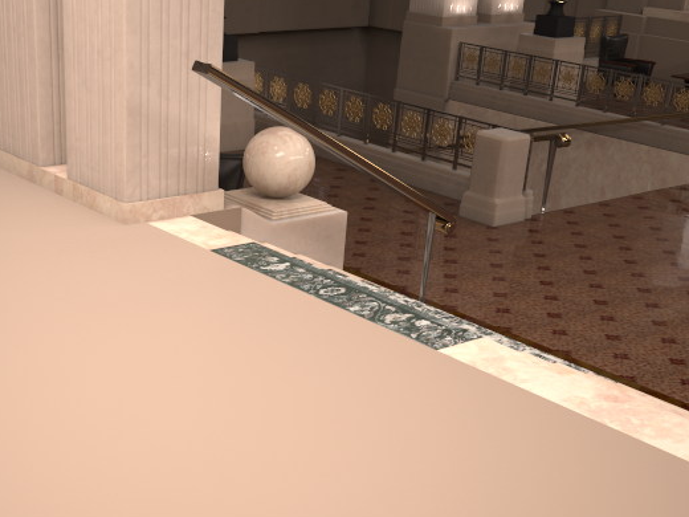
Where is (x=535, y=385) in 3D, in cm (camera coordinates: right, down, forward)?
(84, 56, 520)

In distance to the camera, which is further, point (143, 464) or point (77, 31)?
point (77, 31)

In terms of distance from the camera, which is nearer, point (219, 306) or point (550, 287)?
point (219, 306)

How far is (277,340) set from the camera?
5490 millimetres

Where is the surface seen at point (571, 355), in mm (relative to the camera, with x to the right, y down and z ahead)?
(1578, 685, 8293)

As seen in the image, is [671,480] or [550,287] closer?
[671,480]

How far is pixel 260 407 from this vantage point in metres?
4.75

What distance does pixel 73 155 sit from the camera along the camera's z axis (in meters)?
7.49

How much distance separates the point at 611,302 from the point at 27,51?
480 centimetres

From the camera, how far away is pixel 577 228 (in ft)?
37.8

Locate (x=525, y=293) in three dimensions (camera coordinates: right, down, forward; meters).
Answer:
(1.43, 0.29, 9.54)

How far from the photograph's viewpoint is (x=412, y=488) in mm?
4178

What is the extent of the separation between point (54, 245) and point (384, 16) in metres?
19.7

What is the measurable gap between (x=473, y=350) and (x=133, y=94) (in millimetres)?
2700

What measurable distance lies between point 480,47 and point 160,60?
11.0 meters

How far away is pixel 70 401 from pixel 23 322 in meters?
0.94

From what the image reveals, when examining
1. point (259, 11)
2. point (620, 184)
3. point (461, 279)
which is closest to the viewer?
point (461, 279)

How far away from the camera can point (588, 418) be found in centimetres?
490

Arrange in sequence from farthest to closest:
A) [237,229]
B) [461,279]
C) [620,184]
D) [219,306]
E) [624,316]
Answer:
[620,184]
[461,279]
[624,316]
[237,229]
[219,306]

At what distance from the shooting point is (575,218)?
1189cm

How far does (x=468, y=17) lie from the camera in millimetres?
18172

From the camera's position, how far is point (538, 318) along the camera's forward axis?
899cm

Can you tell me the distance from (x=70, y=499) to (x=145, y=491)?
263 millimetres
